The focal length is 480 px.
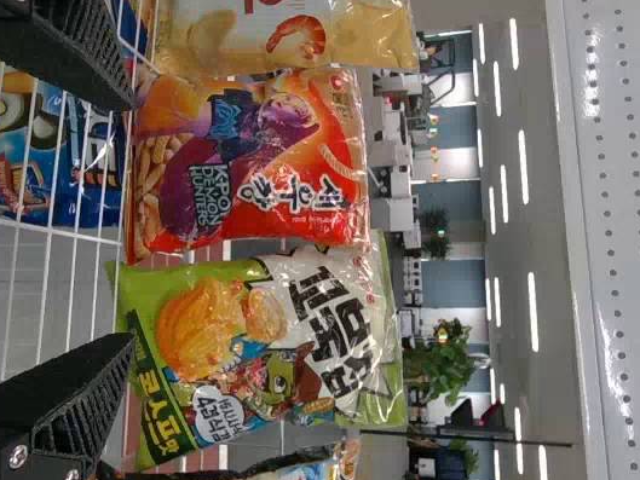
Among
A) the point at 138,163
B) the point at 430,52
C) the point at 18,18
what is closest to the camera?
the point at 18,18

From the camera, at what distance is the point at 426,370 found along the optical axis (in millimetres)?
7080

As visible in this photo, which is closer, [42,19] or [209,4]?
[42,19]

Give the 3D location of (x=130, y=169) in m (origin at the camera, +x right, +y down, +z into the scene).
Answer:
(-0.154, -0.057, 0.383)

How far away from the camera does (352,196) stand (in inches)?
15.67

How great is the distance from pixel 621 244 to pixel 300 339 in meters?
0.269

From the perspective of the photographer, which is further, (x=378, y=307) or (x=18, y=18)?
(x=378, y=307)

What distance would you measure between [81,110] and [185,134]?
0.115 metres

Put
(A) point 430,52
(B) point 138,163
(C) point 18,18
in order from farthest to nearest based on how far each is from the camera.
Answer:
(A) point 430,52, (B) point 138,163, (C) point 18,18

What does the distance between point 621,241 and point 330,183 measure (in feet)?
0.782

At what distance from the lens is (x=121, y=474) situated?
13.76 inches

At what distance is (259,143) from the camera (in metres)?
0.372

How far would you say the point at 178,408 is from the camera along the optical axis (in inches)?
14.34

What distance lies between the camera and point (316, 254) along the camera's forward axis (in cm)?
42.3

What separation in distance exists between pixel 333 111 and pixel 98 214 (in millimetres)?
230

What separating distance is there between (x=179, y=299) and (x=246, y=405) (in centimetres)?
9.9

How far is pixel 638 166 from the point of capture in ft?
1.263

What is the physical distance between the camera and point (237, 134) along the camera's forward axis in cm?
37.0

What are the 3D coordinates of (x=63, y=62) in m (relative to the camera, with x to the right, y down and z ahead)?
(-0.068, -0.047, 0.123)

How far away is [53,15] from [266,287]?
30.2 centimetres

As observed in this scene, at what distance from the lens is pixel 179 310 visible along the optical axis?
37.6 cm

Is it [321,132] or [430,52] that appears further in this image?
[430,52]

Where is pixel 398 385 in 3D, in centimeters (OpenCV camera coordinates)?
(6.9, 12.8, 42.5)
